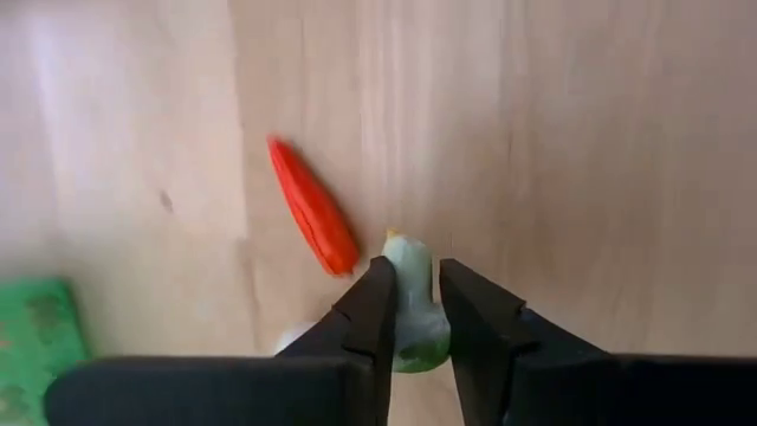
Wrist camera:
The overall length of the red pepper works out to 0.056 m.
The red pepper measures 0.014 m across.
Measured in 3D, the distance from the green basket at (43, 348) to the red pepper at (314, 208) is 0.132 m.
